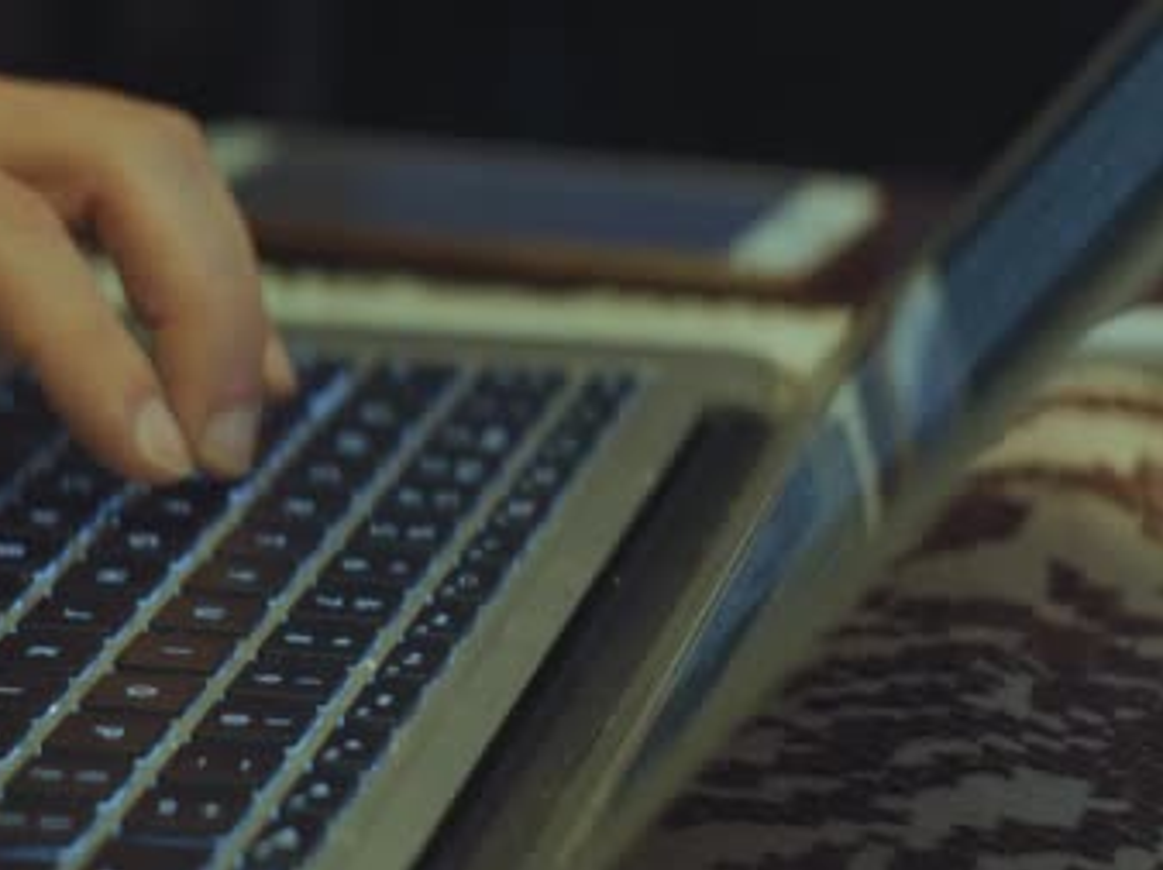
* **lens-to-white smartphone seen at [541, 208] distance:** 936 mm.
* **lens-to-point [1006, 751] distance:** 616 mm.
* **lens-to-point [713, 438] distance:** 723 mm.
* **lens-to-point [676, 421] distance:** 721 mm.
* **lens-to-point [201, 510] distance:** 678 mm.
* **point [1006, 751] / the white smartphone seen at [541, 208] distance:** 334 mm.
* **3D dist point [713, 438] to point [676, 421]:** 7 mm.
